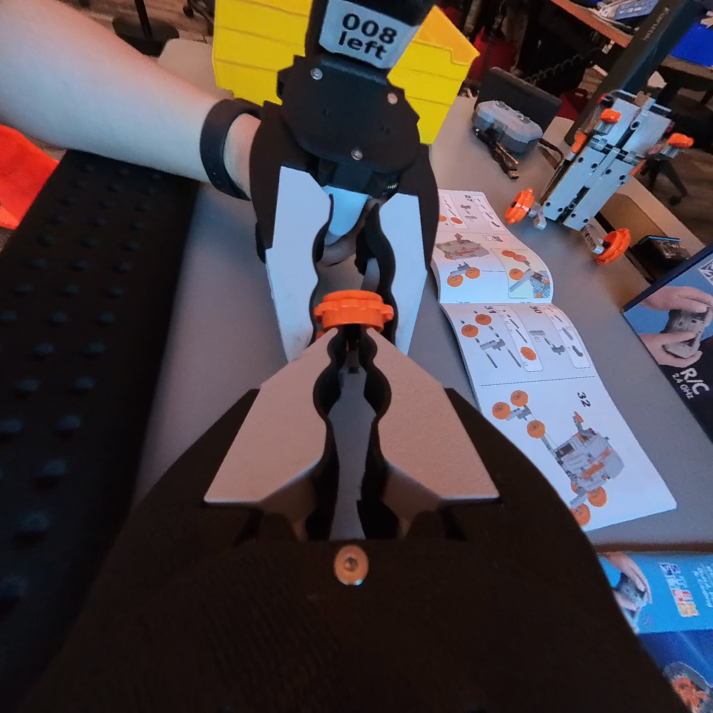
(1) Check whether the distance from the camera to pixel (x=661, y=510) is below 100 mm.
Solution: No
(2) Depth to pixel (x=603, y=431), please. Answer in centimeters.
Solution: 23.0 cm
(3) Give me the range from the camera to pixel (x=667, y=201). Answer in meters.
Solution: 2.300 m
